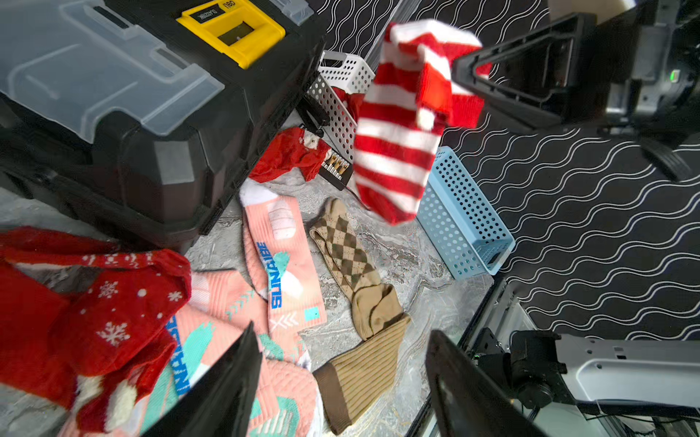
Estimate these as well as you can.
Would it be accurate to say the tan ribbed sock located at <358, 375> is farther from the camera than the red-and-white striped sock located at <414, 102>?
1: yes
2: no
1
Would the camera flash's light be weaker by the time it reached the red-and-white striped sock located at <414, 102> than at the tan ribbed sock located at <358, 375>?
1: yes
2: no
2
